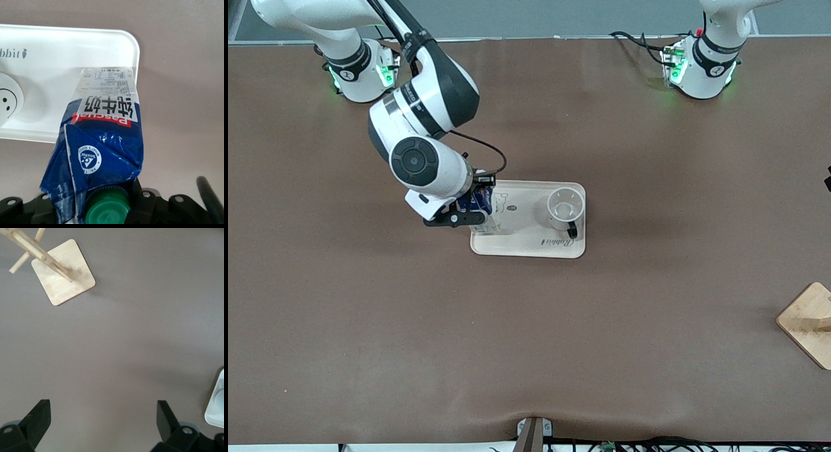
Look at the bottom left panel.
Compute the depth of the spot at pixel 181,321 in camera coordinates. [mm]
Roughly 599 mm.
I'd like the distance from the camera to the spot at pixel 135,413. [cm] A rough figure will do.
Somewhere near 65 cm.
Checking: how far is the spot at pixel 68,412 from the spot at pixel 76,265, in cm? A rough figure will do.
~51 cm
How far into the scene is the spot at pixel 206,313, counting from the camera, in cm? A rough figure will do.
Somewhere near 59 cm.
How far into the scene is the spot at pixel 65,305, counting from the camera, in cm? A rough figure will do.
61 cm from the camera.
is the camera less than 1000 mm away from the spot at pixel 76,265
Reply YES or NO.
YES
